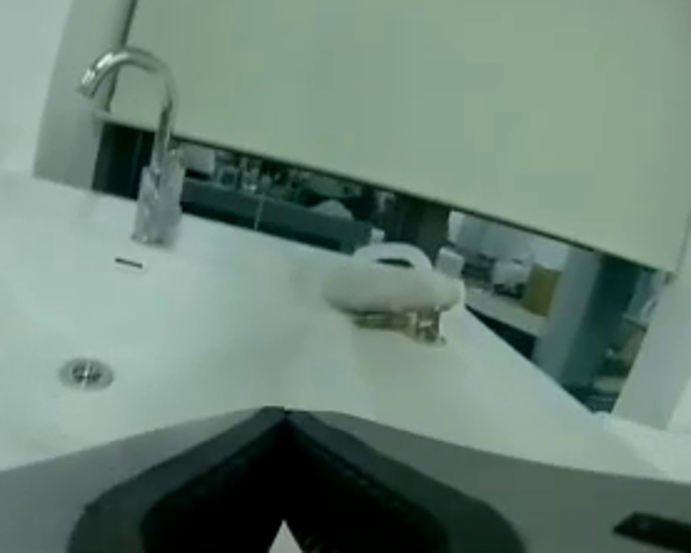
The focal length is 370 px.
- How far does the chrome faucet at 158,200 lie from the point of view of this shot?
- 43.9 centimetres
- Not the pixel distance, the real one: how far is the spot at 213,110 from the chrome faucet at 158,200?
- 32.6 centimetres
- what depth is the spot at 420,270 at
- 49.8 centimetres
